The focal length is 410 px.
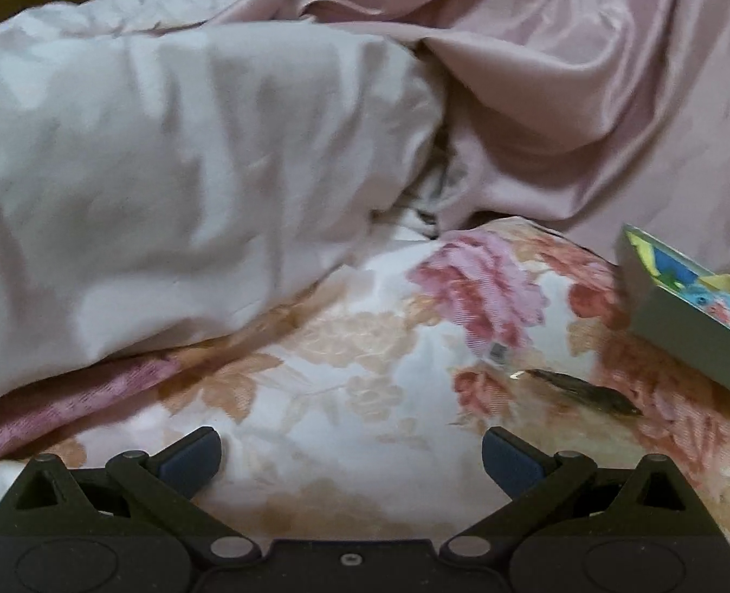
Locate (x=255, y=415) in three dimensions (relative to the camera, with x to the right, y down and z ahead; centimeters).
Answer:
(-5.0, 5.4, 17.6)

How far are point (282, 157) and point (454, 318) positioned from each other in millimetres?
152

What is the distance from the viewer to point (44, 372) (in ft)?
0.387

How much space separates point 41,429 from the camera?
4.83 inches

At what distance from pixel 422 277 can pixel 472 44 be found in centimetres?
20.4

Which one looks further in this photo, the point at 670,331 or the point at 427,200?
the point at 427,200

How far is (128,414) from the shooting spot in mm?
165

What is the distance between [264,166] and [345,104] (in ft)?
0.250

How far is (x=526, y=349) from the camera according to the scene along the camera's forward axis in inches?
10.63

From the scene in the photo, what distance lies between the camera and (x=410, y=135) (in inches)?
12.64

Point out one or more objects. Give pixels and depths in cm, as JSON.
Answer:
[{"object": "bunched pale pink duvet", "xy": [130, 204], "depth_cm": 13.9}, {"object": "floral sheet", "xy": [347, 372], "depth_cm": 23.6}]

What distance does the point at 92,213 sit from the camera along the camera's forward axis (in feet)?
0.414

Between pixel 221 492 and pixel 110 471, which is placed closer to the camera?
pixel 110 471

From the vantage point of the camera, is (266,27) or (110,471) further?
(266,27)

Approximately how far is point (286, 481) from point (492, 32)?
0.517 meters

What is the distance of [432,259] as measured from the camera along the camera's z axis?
0.310 meters

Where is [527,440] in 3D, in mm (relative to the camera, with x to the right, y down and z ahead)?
(94, 80, 207)

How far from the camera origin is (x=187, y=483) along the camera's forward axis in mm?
104
